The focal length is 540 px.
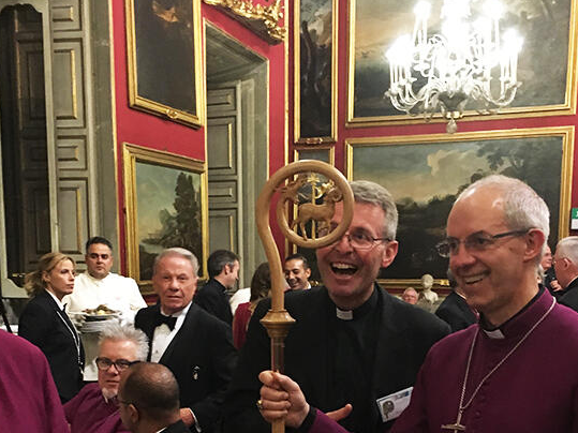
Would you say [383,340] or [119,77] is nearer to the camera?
[383,340]

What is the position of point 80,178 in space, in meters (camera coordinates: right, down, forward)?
(-2.33, -0.43, 6.04)

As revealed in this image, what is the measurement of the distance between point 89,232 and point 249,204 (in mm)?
3977

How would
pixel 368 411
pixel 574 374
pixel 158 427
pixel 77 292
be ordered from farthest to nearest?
pixel 77 292 → pixel 158 427 → pixel 368 411 → pixel 574 374

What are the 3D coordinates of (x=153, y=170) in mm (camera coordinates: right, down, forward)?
(-1629, -549, 6505)

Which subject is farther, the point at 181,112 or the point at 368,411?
the point at 181,112

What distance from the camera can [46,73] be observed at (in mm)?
6049

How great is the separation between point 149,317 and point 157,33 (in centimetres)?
407

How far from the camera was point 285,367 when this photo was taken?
2.18 meters

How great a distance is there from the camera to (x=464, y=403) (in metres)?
1.76

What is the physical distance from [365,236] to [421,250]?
317 inches

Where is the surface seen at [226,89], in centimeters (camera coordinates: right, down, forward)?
(-112, -228, 972)

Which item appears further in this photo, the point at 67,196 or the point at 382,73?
the point at 382,73

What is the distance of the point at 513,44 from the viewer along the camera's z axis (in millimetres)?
6509

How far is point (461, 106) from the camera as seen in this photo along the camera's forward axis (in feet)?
24.1

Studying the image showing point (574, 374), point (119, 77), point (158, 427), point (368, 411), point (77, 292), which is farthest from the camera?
point (119, 77)

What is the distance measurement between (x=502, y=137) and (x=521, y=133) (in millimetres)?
308

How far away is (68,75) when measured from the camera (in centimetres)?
605

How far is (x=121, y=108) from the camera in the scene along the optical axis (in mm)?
6073

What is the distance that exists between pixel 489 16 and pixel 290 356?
6596 mm

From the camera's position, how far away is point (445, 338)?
199 cm

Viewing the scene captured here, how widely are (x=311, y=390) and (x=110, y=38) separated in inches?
197

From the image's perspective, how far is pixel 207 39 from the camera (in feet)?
26.1
